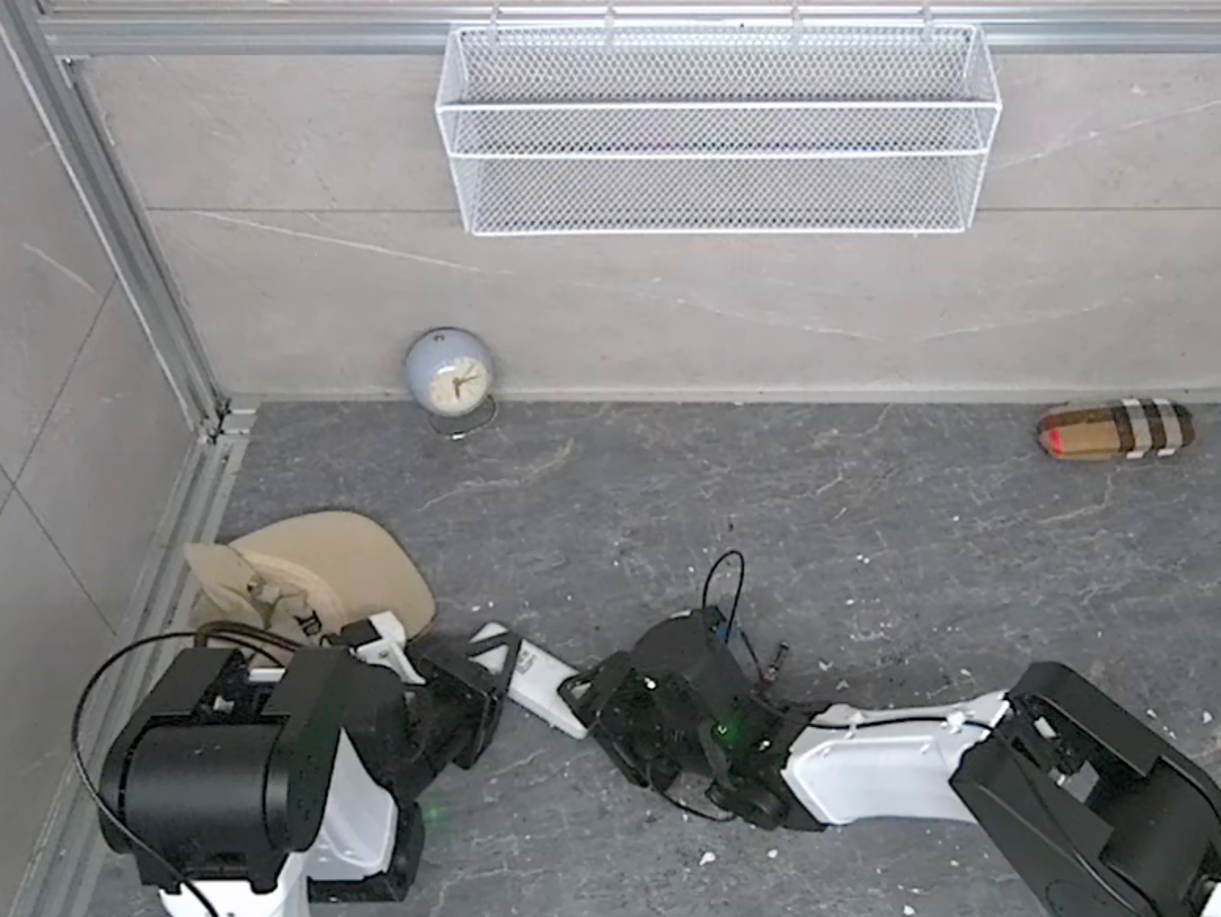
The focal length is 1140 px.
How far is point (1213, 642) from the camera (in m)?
1.046
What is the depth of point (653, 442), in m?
1.199
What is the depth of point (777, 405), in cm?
123.5
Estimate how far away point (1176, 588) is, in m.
1.088
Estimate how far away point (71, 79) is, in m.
0.958
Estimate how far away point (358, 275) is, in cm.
114.0
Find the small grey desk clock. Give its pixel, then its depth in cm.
(448, 372), 116.1 cm
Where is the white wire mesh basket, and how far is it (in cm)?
(528, 149), 95.3 cm
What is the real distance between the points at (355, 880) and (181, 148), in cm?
67.2
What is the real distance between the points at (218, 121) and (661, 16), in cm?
40.9
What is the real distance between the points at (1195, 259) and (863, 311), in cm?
32.8
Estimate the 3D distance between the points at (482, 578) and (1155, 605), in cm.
63.3
